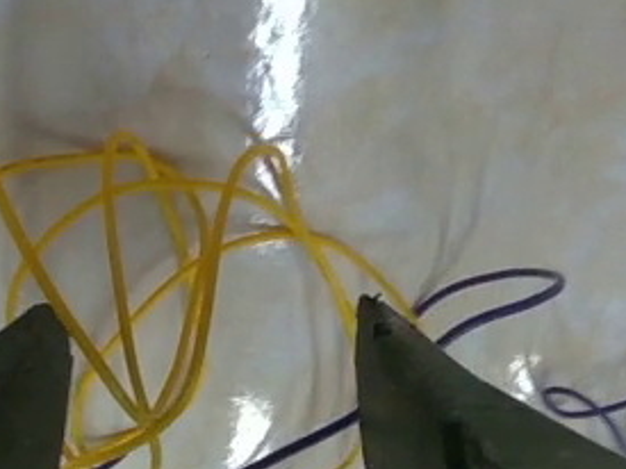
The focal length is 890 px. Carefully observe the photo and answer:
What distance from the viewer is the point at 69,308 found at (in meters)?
0.176

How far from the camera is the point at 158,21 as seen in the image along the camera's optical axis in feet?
0.519

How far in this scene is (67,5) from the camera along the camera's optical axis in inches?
5.91

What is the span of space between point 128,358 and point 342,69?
0.075m

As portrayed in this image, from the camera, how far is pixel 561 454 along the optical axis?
0.088 m

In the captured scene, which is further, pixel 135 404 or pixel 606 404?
pixel 606 404

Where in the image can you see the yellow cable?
[146, 322]

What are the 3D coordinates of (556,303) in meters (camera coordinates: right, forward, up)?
(0.059, 0.229, -0.017)

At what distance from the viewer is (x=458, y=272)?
0.694 ft

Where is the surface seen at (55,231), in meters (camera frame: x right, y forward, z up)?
(-0.050, 0.167, 0.001)

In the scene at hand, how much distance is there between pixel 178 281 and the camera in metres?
0.183

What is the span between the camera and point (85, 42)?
0.154 metres

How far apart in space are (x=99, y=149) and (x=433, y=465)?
0.093 m

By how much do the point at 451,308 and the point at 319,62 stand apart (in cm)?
7.3

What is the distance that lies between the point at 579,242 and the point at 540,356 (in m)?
0.032

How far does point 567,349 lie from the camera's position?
237mm

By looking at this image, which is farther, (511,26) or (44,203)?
(511,26)
